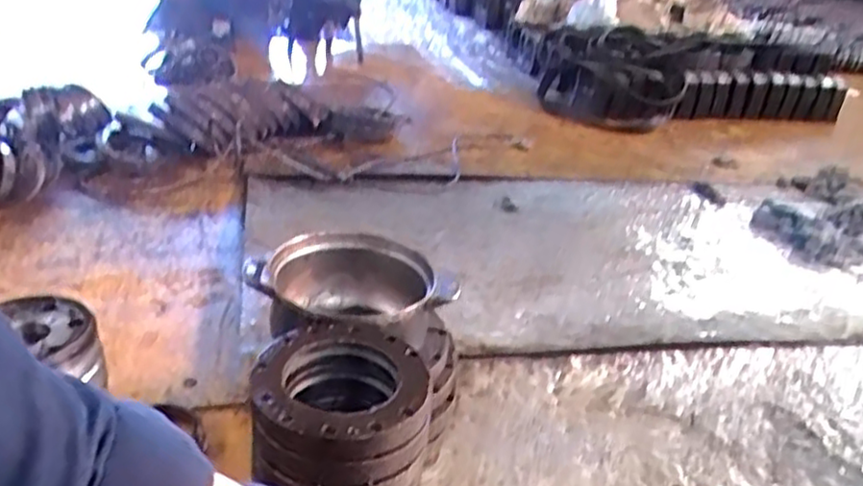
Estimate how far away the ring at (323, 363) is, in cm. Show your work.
Endpoints: (250, 383), (430, 383)
Actual size ~ 20.7 cm
Size in pixels = 430 - 250 = 180 px
Focal length ~ 720 px
Distance = focal length * actual size / size in pixels = 720 * 20.7 / 180 = 82.8 cm
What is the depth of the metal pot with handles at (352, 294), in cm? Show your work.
Endpoints: (242, 275), (460, 294)
Actual size ~ 31.8 cm
Size in pixels = sqrt((460 - 242)**2 + (294 - 275)**2) = 219 px
Distance = focal length * actual size / size in pixels = 720 * 31.8 / 219 = 104.5 cm
